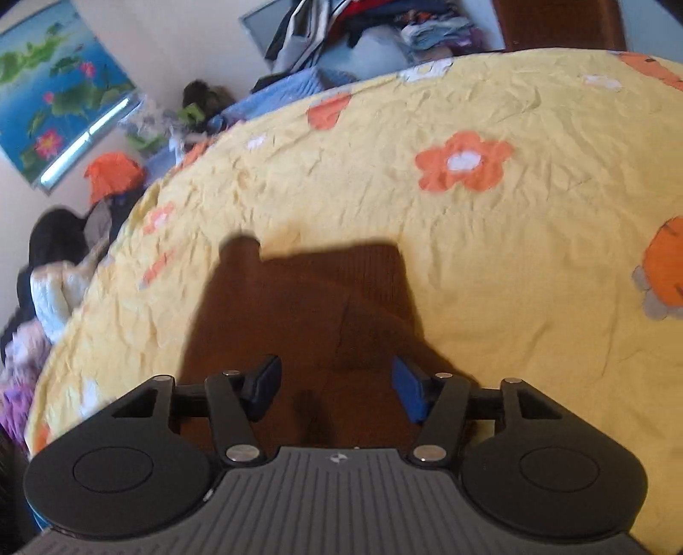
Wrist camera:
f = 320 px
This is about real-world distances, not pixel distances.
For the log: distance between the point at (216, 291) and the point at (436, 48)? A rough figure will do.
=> roughly 1.97 meters
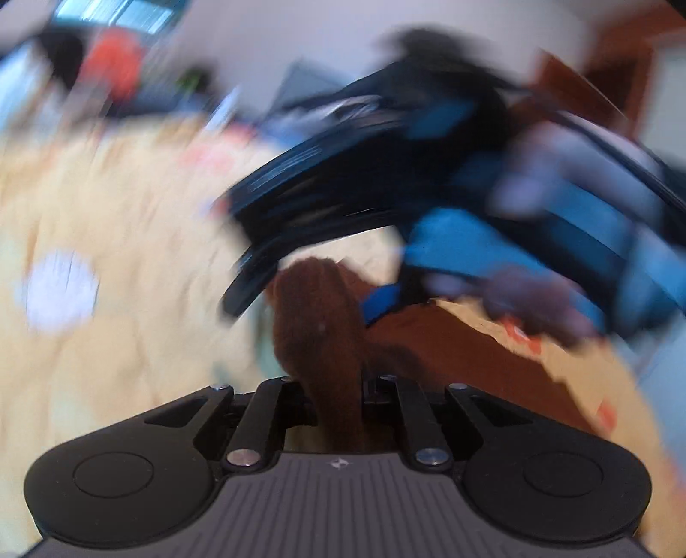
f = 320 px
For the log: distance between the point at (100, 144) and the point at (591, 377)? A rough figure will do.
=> roughly 0.92 meters
